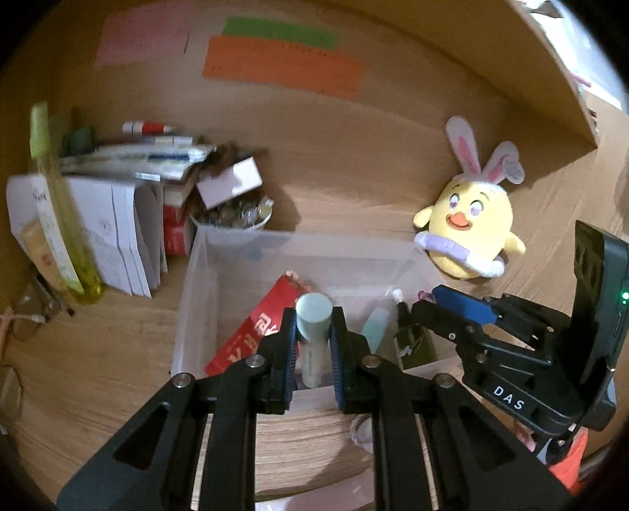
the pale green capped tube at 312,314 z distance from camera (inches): 4.3
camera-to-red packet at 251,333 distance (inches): 7.9
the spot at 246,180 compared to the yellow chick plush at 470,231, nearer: spot at 246,180
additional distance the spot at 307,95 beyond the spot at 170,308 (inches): 2.0
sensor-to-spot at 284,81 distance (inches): 9.9
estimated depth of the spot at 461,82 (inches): 10.6
